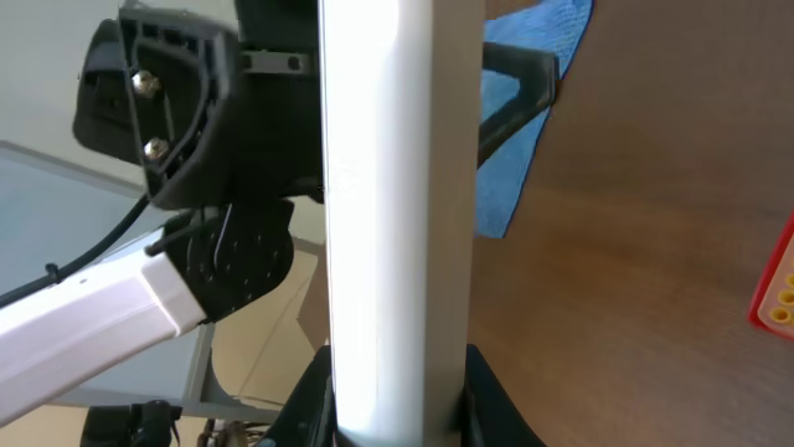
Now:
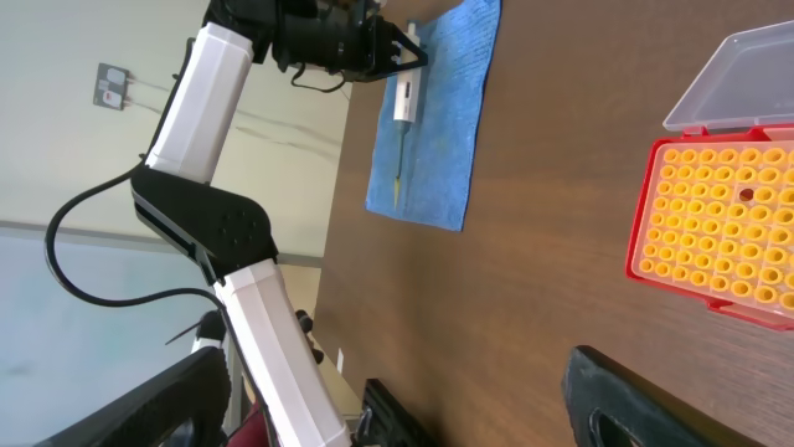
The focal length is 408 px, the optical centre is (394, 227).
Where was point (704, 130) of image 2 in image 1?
out of view
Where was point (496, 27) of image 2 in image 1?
[582, 33]
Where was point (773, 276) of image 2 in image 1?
out of view
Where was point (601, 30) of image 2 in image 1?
[718, 50]
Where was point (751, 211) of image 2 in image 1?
out of view
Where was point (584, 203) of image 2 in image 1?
[668, 232]
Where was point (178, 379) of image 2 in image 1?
on the gripper
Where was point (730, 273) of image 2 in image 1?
out of view
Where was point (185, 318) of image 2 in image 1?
hidden
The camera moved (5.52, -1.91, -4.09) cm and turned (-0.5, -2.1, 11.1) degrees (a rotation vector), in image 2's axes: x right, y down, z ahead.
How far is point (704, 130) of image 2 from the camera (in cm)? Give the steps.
In image 1: out of view, so can't triangulate
Depth: about 21.3 cm
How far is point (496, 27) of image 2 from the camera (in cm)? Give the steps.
In image 1: (582, 33)
Lens distortion: small
Without the rotation = (582, 33) rotated by (0.5, 2.1, -11.1) degrees = (559, -9)
Shift in x = 559 - 496 = 63 px
Pixels from centre = 559 - 394 = 165 px
Depth = (focal length * move right - pixels from centre * move ahead) / shift = (408 * 5.52 - 165 * (-4.09)) / 63 = (2252.16 - (-674.85)) / 63 = 2927.01 / 63 = 46.5 cm
